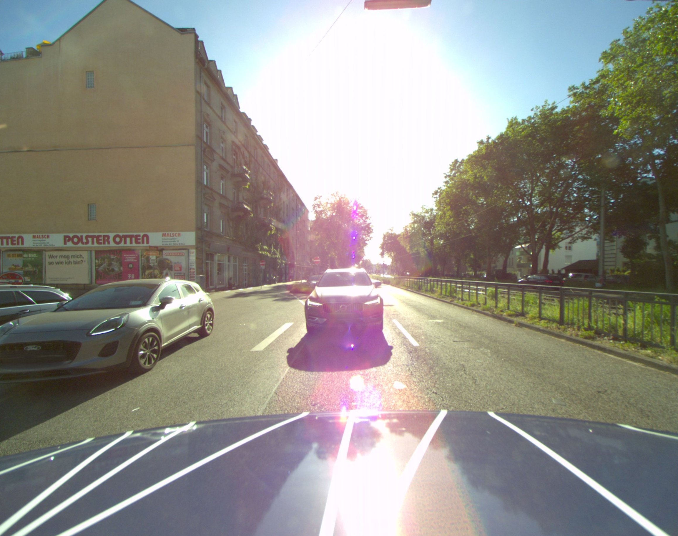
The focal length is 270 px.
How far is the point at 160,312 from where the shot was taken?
551 centimetres

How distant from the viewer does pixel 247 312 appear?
12.2 metres

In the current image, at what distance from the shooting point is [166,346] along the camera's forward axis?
5252mm

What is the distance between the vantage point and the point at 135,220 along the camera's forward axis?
21.2 m

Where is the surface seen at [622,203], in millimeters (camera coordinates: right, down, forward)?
(27344, -6208, 24463)

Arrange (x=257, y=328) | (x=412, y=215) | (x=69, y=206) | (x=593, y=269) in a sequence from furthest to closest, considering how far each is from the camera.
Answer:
1. (x=412, y=215)
2. (x=593, y=269)
3. (x=69, y=206)
4. (x=257, y=328)

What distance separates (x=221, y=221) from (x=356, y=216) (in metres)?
39.2

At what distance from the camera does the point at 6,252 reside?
898 inches

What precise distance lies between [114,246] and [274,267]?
828 inches

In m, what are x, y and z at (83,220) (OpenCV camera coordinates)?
(-19.50, -3.59, 21.86)

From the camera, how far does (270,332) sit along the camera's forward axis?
7682mm

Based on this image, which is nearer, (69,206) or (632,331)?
(632,331)

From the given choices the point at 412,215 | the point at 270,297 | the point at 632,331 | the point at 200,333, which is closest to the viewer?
the point at 632,331

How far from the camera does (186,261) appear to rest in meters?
20.3

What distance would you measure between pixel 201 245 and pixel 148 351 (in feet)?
60.2

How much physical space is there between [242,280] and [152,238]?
31.2 ft

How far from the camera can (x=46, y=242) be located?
22366mm

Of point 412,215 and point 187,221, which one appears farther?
point 412,215

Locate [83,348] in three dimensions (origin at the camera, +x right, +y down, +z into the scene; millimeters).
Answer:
(-3484, 1106, 3852)

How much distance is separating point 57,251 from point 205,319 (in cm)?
2394

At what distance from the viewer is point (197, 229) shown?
2065 centimetres

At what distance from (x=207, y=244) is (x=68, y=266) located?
1054 cm

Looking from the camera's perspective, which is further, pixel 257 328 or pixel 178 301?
pixel 257 328
